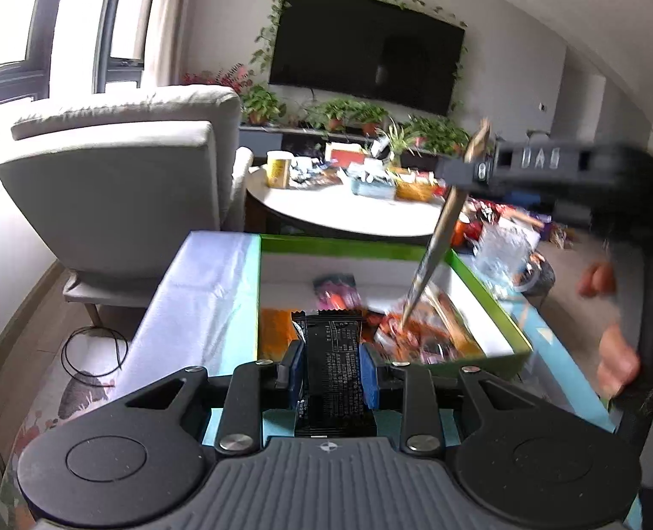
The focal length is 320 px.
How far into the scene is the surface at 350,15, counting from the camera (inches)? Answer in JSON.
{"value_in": 76.4}
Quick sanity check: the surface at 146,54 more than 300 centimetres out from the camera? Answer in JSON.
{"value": false}
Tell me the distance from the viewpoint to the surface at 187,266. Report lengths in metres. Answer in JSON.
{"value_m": 0.413}
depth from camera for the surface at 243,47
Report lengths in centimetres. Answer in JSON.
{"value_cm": 199.8}
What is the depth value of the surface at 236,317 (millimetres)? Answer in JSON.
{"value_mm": 349}
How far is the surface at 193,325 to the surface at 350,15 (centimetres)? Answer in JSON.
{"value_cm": 261.0}
